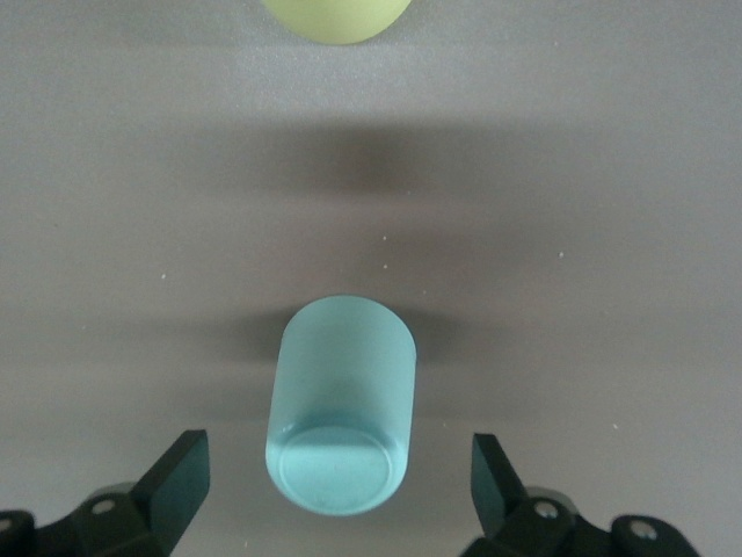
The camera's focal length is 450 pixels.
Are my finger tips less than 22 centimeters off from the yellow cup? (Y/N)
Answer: Y
